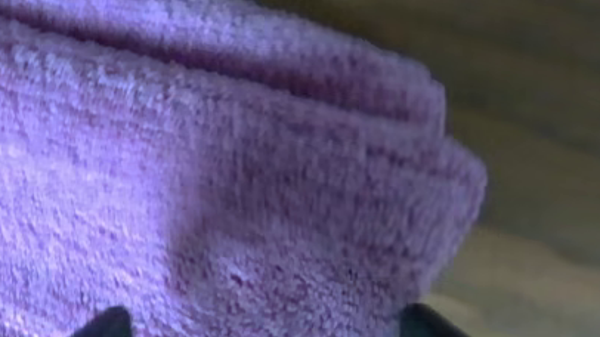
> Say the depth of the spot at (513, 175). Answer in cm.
~11.6 cm
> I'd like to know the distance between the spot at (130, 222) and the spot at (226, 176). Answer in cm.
~2.5 cm
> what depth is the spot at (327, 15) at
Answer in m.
~0.111 m
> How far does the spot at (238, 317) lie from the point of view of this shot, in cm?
~10.3 cm
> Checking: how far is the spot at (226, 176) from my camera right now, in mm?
~95 mm
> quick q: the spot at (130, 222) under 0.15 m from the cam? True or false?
true
